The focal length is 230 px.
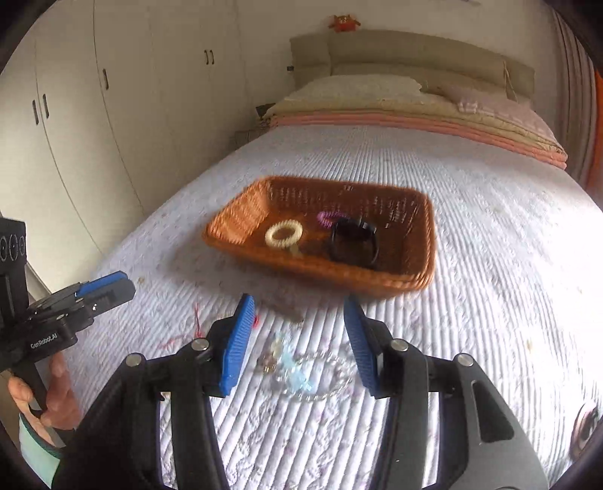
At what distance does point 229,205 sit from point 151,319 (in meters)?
0.207

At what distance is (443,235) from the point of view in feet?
1.067

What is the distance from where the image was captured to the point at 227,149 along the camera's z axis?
1.661 metres

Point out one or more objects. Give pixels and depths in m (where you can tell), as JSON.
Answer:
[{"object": "black bangle", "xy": [353, 241]}, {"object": "orange wicker basket", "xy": [241, 222], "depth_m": 0.358}, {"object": "purple coil ring", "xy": [326, 218]}, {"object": "cream coil ring", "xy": [283, 234]}]

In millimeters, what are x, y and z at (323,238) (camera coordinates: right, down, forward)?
(34, -10, 335)

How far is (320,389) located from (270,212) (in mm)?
304

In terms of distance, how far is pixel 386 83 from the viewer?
0.918m

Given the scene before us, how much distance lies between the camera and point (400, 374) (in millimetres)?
64

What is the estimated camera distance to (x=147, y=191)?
3.572ft

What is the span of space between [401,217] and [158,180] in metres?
1.325

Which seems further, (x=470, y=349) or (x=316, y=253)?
(x=316, y=253)

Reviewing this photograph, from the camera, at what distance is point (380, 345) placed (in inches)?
3.12

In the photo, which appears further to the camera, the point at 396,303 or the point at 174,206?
the point at 174,206

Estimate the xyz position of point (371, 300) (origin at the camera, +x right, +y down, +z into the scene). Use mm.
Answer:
(83, 65, 260)

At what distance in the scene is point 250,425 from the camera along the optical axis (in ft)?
0.539

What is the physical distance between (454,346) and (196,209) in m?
0.535

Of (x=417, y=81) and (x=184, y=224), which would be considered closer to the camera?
(x=184, y=224)

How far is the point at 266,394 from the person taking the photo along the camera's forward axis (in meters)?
0.190
